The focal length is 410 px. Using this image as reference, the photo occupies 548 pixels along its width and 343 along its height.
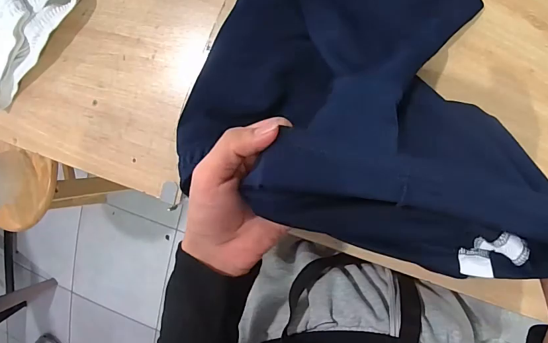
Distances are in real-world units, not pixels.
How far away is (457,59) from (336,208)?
0.26 metres

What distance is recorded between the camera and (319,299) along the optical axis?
1.267 ft

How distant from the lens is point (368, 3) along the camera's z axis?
404 mm

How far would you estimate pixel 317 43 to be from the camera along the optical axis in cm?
40.6

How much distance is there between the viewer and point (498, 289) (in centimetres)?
43.9

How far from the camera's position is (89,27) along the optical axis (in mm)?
494

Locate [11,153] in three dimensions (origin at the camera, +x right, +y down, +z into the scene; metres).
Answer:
(-0.563, -0.069, 0.741)

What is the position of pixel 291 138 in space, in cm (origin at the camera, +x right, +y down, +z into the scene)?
(1.1, -2.3, 27.8)

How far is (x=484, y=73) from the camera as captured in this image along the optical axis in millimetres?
421

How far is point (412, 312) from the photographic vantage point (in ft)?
1.26

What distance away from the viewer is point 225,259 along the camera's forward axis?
0.32 meters

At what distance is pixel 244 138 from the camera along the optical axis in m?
0.28

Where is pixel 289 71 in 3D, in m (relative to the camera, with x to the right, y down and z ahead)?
(0.014, -0.112, 0.446)
